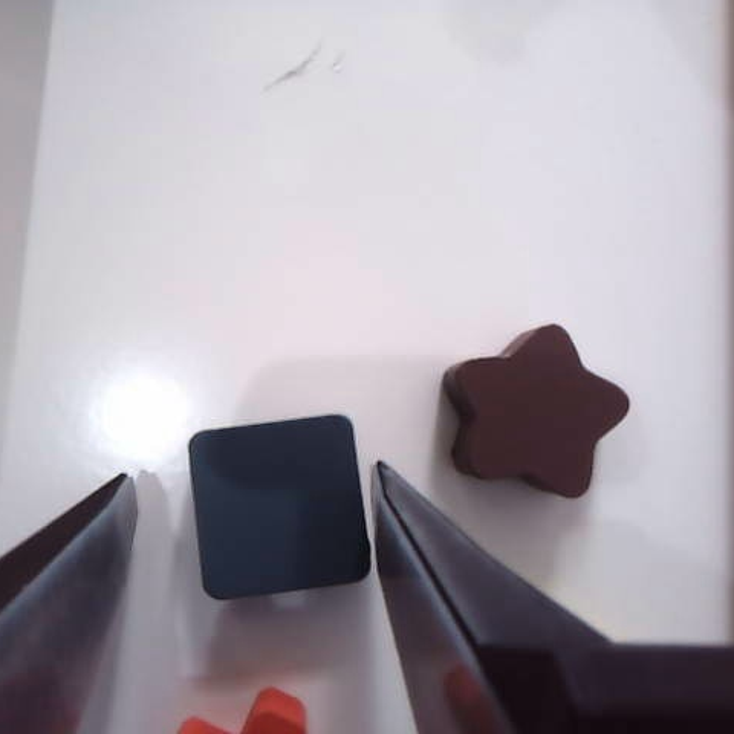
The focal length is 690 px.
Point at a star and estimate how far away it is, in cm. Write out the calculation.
Pixel: (534, 412)
Edges: (445, 385), (618, 423)
Apparent size = sqrt((618 - 445)^2 + (423 - 385)^2) = 177 px
Real size ≈ 3.2 cm
Distance = focal length * real size / apparent size = 690 * 3.2 / 177 = 12.5 cm
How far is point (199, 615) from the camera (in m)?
0.143
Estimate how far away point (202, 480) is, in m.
0.127
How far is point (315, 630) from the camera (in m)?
0.142
